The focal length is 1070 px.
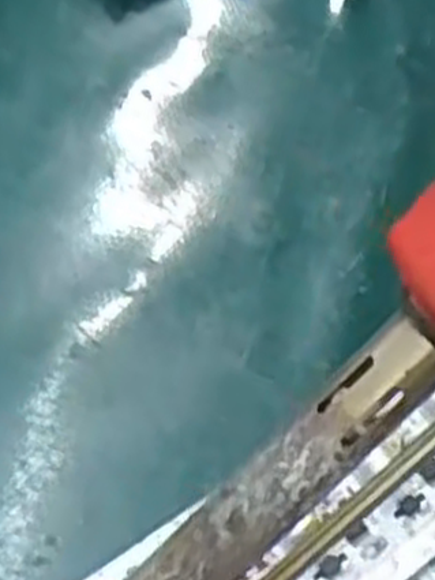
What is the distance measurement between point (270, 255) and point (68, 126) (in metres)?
0.075

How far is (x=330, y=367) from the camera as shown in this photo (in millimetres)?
269

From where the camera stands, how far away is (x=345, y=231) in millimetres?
292

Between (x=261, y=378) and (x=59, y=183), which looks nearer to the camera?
(x=261, y=378)

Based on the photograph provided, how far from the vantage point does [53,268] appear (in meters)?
0.288

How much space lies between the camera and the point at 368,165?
30.6cm

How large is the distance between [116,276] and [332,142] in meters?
0.077

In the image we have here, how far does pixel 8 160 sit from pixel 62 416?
8.3 cm

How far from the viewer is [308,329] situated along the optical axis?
0.903ft

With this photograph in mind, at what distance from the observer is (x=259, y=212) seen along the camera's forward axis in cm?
29.6

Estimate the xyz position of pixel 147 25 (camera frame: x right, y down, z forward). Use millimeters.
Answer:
(-23, -86, 344)

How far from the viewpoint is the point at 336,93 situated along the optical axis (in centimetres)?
32.4

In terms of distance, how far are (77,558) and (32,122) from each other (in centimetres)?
13.1

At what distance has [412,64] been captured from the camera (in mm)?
328

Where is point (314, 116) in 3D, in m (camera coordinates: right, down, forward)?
(0.029, -0.052, 0.320)

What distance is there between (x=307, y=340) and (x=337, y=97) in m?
0.088

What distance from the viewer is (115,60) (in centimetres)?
33.3

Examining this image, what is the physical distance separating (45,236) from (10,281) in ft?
0.055

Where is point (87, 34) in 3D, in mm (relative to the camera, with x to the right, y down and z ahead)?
(-42, -82, 341)

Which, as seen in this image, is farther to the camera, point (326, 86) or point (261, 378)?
point (326, 86)
